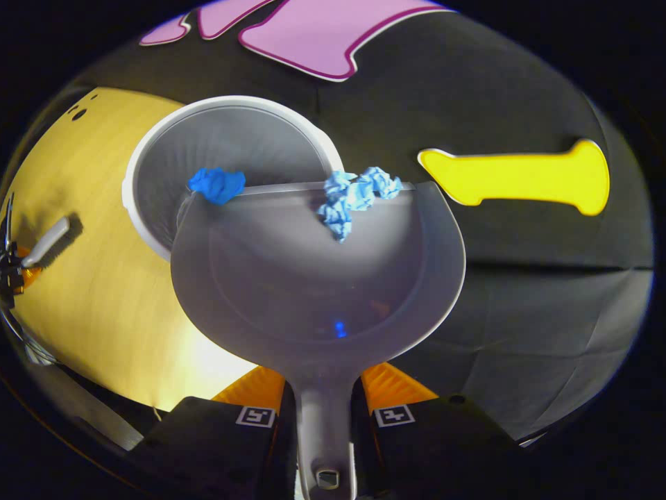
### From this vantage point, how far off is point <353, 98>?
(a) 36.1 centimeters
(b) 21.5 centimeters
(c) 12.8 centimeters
b

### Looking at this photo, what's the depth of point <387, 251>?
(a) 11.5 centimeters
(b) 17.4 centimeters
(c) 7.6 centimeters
b

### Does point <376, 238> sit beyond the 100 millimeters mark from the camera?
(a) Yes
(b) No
a

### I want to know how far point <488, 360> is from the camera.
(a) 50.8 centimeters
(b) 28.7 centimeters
a

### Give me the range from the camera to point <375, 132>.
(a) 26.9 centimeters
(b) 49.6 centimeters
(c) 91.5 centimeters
a

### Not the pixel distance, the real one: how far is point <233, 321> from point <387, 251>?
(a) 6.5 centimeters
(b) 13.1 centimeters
b

